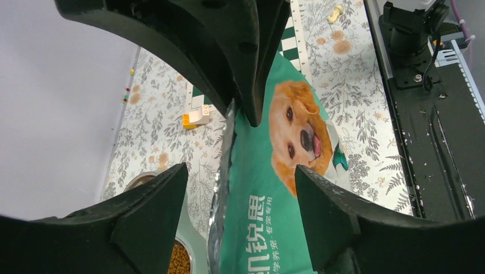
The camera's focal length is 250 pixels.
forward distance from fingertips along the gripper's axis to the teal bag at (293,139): 6.9 cm.
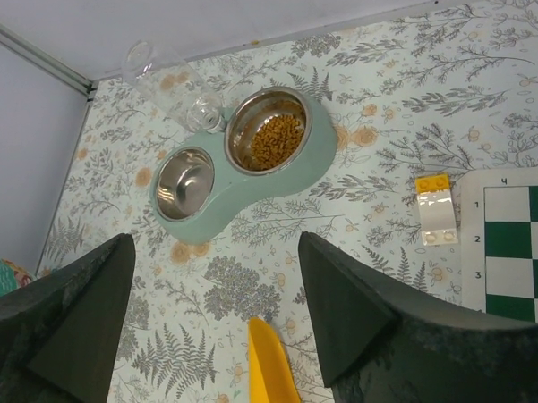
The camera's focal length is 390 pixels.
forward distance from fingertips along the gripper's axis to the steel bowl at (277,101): 37.3 cm.
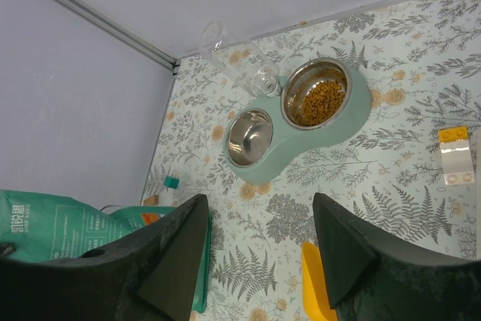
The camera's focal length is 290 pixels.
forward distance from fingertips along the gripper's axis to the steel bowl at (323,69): 37.5 cm.
